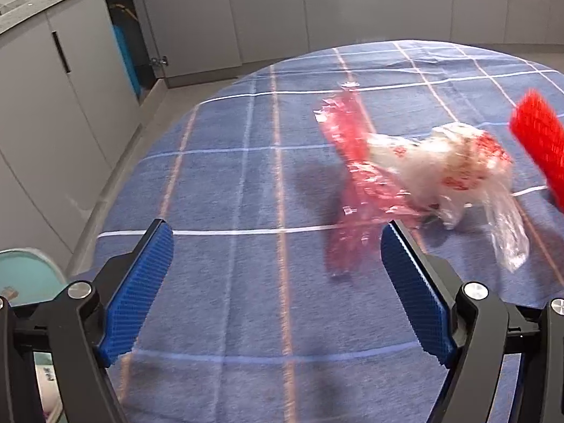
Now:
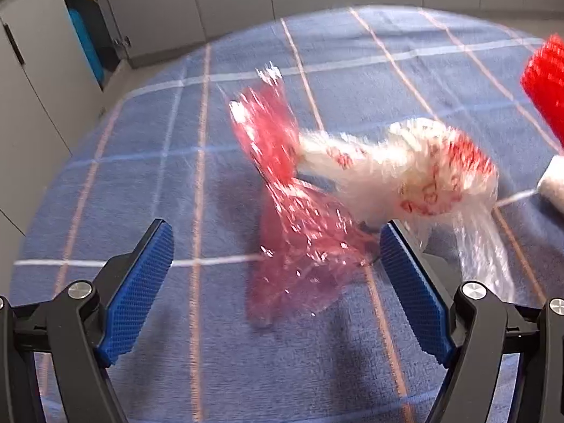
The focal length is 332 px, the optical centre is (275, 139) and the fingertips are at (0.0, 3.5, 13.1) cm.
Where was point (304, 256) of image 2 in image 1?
[373, 224]
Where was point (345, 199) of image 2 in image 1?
[402, 180]
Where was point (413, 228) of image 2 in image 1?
[452, 202]
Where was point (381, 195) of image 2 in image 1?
[429, 175]
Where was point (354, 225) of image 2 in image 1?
[411, 198]
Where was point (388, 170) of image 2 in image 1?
[434, 156]
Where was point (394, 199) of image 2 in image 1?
[438, 177]
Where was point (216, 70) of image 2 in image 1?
[282, 85]
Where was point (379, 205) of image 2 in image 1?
[427, 182]
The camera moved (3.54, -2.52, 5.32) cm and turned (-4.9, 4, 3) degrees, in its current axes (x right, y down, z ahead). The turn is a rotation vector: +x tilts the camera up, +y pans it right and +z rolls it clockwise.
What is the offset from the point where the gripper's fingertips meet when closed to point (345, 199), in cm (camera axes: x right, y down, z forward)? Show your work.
In image 1: (402, 180)
Lens distortion: small
Corrected for the turn = (402, 180) rotated by (4.9, -4, -3) degrees = (377, 145)
Shift in y = 145 - 199 = -54 px
Pixels from centre = 145 - 139 = 6 px
Depth = (focal length * move down - pixels from centre * move ahead) / shift = (332 * (-2.52) - 6 * 5.32) / (-54) = (-836.64 - 31.92) / (-54) = -868.56 / (-54) = 16.1 cm
Right of the camera = (x - centre x) * depth / focal length = (345 - 275) * 16.1 / 332 = 3.4 cm
Down from the camera = (y - centre y) * depth / focal length = (199 - 139) * 16.1 / 332 = 2.9 cm
Offset = (right, down, depth) - fingertips = (3.4, 2.9, 16.1) - (0.0, 3.5, 13.1) = (3.4, -0.6, 3.0) cm
Between the fingers? no
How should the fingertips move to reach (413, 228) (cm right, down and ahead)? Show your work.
In image 1: (452, 202)
Lens distortion: noticeable, but triangulation still works here
Corrected for the turn = (452, 202) rotated by (4.9, -4, -3) degrees = (424, 163)
Shift in y = 163 - 228 = -65 px
Pixels from centre = 163 - 139 = 24 px
Depth = (focal length * move down - pixels from centre * move ahead) / shift = (332 * (-2.52) - 24 * 5.32) / (-65) = (-836.64 - 127.68) / (-65) = -964.32 / (-65) = 14.8 cm
Right of the camera ≈ 6.7 cm
Down from the camera ≈ 4.4 cm
Offset = (right, down, depth) - fingertips = (6.7, 4.4, 14.8) - (0.0, 3.5, 13.1) = (6.7, 0.9, 1.7) cm
Between the fingers? no
